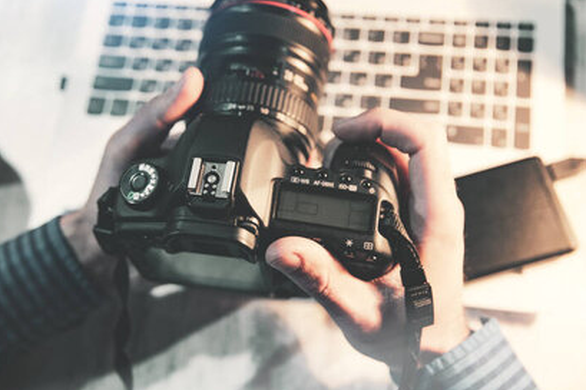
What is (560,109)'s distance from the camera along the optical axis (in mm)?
554

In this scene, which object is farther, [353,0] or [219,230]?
[353,0]

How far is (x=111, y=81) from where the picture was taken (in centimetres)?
59

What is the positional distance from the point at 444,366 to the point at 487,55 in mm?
270

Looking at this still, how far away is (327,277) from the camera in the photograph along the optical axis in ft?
1.36

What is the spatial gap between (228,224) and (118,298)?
0.77 ft

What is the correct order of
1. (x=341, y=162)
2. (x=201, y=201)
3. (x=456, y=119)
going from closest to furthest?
(x=201, y=201) → (x=341, y=162) → (x=456, y=119)

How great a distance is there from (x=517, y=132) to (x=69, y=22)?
465 mm

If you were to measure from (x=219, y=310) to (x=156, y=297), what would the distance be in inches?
2.3

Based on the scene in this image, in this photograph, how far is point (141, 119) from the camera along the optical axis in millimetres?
485

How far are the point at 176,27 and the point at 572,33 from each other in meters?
0.38

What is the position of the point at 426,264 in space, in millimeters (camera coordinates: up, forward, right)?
(-51, 474, 97)

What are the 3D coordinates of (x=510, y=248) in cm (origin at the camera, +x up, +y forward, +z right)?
(-4, 53, 18)

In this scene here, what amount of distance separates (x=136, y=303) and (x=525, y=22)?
1.42 feet

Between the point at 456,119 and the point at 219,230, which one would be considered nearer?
the point at 219,230

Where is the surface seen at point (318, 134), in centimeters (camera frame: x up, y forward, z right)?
(5, 54, 2)

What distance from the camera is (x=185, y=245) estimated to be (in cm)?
41

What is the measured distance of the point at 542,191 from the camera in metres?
0.54

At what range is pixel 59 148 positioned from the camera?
0.58 meters

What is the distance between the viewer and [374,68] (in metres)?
0.58

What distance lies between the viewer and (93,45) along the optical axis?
60 cm

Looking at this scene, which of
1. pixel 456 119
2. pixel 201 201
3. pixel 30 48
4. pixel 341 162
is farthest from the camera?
pixel 30 48
